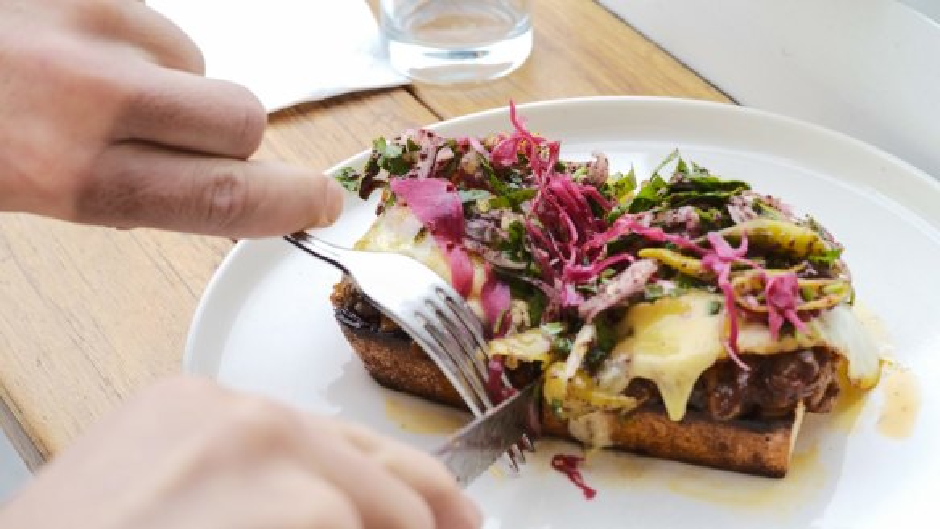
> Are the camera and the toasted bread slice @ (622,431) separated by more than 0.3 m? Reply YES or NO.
YES
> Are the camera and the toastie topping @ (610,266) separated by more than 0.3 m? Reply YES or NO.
YES
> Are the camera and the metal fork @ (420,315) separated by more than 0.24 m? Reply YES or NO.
YES
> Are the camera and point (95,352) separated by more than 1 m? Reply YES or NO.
NO
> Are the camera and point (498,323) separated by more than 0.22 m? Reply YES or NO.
YES
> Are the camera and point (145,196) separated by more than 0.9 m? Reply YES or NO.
NO
